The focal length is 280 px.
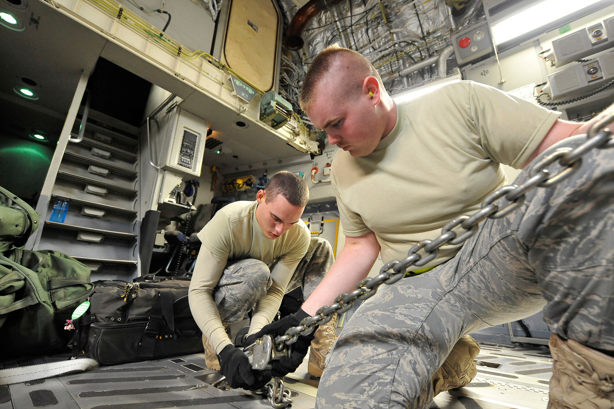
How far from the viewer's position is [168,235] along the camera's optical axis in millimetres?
4027

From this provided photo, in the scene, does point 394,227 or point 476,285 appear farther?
point 394,227

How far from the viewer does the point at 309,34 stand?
17.3ft

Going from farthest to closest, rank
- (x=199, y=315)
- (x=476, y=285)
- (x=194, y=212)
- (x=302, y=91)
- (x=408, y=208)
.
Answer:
(x=194, y=212) → (x=199, y=315) → (x=302, y=91) → (x=408, y=208) → (x=476, y=285)

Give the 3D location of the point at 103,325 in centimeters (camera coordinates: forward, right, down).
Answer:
(178, -129, 77)

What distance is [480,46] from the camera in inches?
143

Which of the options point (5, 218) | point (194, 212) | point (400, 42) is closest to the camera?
point (5, 218)

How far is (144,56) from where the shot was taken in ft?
11.2

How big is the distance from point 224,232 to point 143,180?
123 inches

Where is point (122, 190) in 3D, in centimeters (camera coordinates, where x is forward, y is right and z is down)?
(402, -265, -20)

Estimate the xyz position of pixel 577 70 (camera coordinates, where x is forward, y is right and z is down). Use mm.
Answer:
(2816, 2717, -1350)

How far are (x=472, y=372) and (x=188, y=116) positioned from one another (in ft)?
14.8

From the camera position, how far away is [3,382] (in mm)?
1307

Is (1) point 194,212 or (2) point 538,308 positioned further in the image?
(1) point 194,212

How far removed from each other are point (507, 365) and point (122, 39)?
4.86 meters

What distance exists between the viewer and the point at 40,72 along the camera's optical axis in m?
3.72

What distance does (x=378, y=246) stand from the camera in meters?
1.14

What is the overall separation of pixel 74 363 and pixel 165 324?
1.73ft

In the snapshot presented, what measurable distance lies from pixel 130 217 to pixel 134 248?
55 cm

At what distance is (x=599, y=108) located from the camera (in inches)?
118

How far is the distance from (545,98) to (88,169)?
18.8ft

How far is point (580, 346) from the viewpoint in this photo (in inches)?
19.6

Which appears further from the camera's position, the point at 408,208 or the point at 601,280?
the point at 408,208
